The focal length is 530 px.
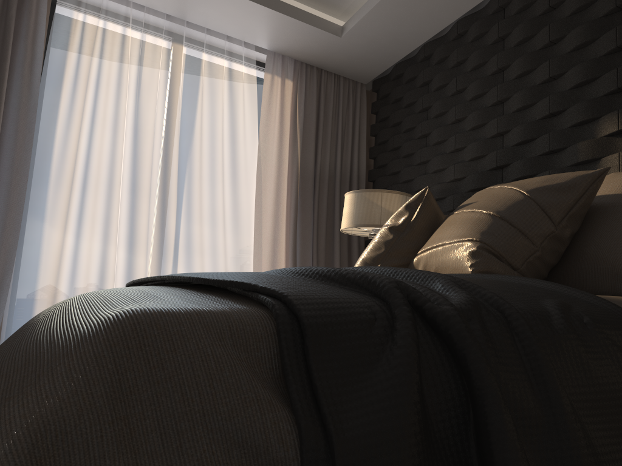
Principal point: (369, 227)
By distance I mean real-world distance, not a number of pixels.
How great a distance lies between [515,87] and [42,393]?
3.01 m

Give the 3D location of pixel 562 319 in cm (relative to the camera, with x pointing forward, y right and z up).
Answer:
(71, 26, -12)

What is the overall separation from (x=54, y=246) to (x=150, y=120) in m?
1.00

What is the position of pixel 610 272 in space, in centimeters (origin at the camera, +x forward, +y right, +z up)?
(151, 68, -13)

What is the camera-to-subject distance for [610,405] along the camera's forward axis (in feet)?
2.20

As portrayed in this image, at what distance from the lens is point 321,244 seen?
426 centimetres

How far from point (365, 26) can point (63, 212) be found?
2304 millimetres

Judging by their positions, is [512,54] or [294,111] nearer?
[512,54]

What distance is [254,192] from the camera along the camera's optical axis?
405 cm

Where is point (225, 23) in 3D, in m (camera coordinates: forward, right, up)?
(3.79, -1.03, 1.45)

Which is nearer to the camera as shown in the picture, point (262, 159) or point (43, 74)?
point (43, 74)

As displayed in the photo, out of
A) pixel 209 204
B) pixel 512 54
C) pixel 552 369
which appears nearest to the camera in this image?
pixel 552 369

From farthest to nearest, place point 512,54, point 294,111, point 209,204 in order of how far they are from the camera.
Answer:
point 294,111 > point 209,204 > point 512,54

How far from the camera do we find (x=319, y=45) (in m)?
4.05

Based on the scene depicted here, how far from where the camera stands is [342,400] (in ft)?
1.66

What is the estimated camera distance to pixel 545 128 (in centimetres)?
283

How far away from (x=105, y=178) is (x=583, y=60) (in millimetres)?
2892

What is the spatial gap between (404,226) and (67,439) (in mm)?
1568

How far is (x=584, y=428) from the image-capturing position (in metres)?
0.63

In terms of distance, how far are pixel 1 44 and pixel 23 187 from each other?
0.83m

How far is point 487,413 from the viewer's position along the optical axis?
1.78 ft

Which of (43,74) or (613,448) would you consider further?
(43,74)

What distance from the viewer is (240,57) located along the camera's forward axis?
4035 mm
